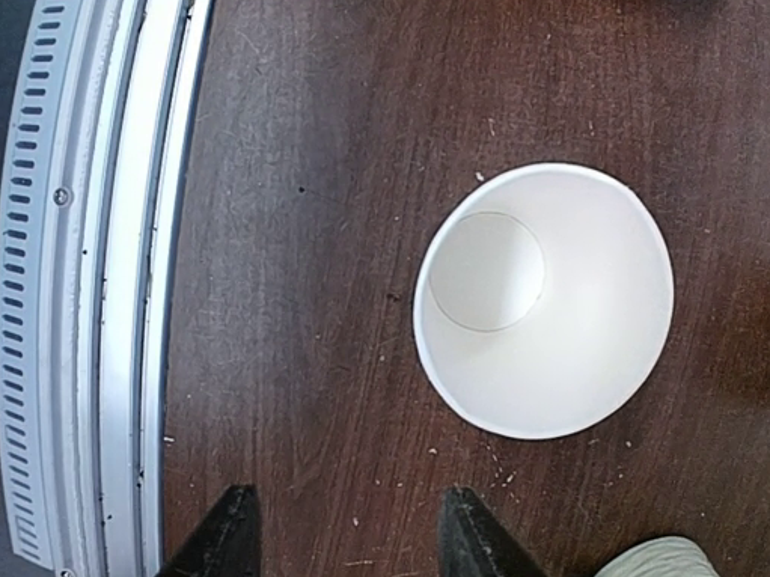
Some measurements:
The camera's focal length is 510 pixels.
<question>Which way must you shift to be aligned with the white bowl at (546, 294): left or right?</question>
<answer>right</answer>
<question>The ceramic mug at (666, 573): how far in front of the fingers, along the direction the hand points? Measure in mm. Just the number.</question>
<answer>57</answer>
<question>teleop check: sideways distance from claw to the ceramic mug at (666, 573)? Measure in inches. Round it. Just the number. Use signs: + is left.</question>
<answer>-8</answer>
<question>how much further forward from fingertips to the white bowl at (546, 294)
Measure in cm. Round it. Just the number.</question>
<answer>15</answer>
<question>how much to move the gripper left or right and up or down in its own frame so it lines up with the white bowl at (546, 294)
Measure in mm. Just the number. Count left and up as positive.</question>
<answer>-102, -36</answer>
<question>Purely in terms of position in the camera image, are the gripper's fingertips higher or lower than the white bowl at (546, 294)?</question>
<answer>lower</answer>
